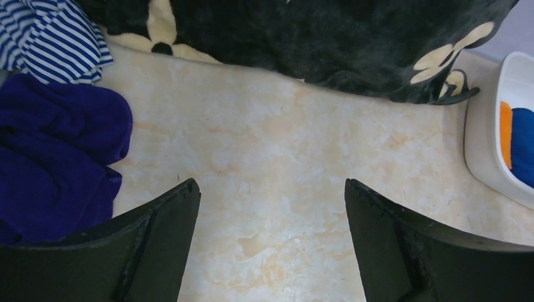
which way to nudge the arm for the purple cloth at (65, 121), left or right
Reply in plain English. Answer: The lateral correction needed for the purple cloth at (65, 121) is to the left.
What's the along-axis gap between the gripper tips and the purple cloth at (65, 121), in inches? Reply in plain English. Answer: Projected onto the approach axis, the distance from the fingertips to the purple cloth at (65, 121) comes to 5.6in.
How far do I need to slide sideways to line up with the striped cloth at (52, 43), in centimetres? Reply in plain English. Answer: Relative to the jaws, the side-to-side position of the striped cloth at (52, 43) is 23.9cm left.
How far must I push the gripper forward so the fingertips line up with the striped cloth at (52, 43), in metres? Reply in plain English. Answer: Depth-wise, along the approach, the striped cloth at (52, 43) lies in front of the fingers by 0.197m.
